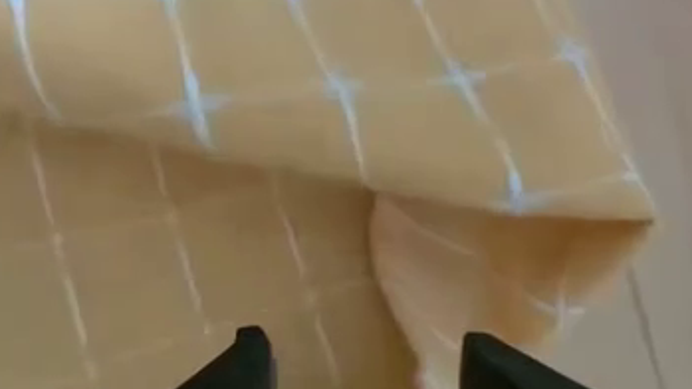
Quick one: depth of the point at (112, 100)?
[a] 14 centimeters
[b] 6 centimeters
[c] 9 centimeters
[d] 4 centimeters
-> [a] 14 centimeters
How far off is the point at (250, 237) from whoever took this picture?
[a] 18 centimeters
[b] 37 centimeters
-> [a] 18 centimeters
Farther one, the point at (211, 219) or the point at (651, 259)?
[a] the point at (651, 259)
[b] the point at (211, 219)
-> [a] the point at (651, 259)
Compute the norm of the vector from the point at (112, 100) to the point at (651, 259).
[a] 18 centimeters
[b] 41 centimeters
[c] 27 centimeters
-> [a] 18 centimeters
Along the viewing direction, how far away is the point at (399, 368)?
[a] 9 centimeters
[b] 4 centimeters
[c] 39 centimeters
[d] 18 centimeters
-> [d] 18 centimeters
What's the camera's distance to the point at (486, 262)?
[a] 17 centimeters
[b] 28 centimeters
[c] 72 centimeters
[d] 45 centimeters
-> [a] 17 centimeters
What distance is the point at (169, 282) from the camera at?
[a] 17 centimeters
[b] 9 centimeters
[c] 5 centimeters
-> [a] 17 centimeters
